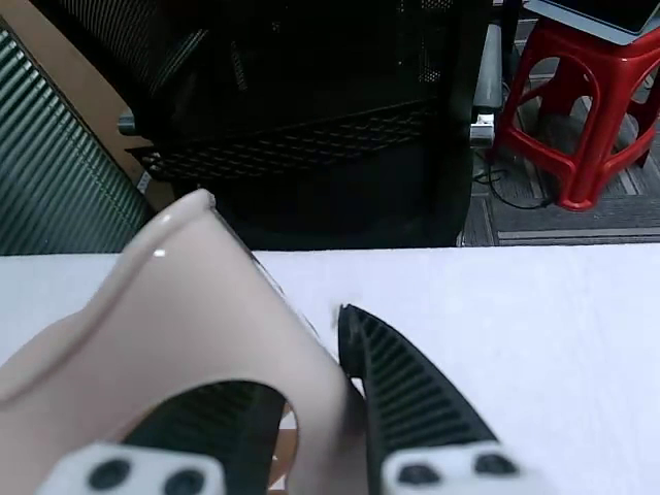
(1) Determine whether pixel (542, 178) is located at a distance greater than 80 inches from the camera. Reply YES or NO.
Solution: NO
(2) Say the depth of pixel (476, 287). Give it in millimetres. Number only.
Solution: 301
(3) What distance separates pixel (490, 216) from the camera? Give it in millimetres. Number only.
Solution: 1352
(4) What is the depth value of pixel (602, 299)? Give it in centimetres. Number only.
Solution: 28.7
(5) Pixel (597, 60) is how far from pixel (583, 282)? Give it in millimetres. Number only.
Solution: 938
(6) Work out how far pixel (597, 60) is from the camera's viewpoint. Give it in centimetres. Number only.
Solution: 102.0
